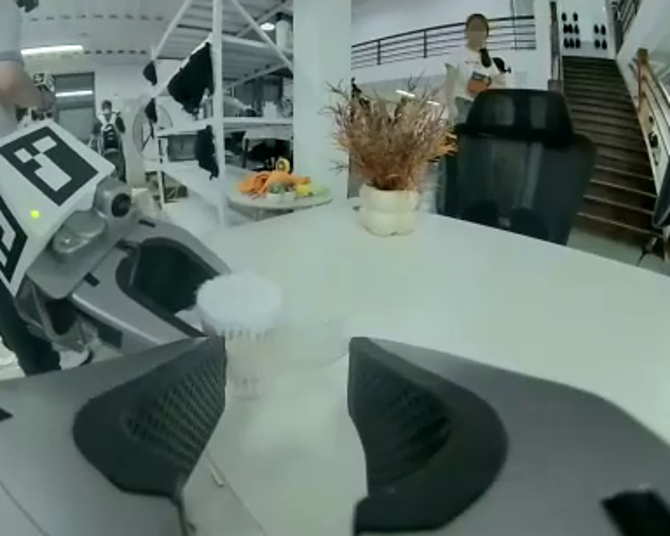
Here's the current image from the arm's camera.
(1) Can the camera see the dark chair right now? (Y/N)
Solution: Y
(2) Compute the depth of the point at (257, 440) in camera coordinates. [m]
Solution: 0.165 m
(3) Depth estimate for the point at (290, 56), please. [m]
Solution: 1.172 m
